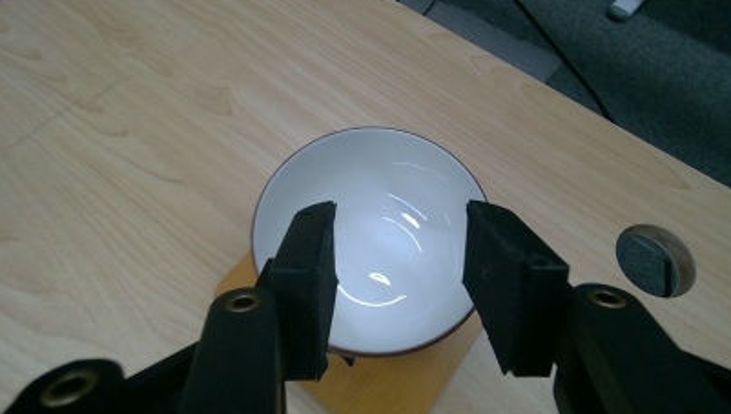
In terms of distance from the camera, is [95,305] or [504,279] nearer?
[504,279]

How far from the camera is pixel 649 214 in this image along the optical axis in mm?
266

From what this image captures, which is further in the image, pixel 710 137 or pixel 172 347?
pixel 710 137

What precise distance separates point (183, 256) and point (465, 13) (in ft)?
4.478

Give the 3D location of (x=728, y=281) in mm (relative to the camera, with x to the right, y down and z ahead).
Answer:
(229, 47, 246)

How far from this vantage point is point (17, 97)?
0.308 meters

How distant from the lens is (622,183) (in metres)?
0.276

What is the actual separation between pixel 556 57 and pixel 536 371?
55.49 inches

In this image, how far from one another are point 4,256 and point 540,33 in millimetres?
1448

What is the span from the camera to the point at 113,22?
13.50 inches

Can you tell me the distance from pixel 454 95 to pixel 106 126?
265mm

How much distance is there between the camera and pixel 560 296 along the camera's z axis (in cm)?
7.1

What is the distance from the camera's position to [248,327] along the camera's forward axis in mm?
63

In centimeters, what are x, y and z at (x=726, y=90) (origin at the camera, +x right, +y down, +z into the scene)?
(111.8, -36.2, 120.7)

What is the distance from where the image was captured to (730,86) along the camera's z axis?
3.984 feet

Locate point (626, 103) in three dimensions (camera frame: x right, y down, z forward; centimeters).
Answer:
(78.9, -31.5, 118.1)

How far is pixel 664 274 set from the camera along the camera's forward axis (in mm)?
264

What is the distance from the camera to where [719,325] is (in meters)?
0.235

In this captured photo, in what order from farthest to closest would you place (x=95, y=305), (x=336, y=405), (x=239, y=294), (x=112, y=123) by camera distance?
(x=112, y=123) > (x=95, y=305) > (x=336, y=405) > (x=239, y=294)

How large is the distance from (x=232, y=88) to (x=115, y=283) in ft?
0.535

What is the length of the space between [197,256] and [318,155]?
114 millimetres

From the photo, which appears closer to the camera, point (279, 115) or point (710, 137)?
point (279, 115)

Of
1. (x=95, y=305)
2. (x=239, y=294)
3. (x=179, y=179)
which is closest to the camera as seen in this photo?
(x=239, y=294)
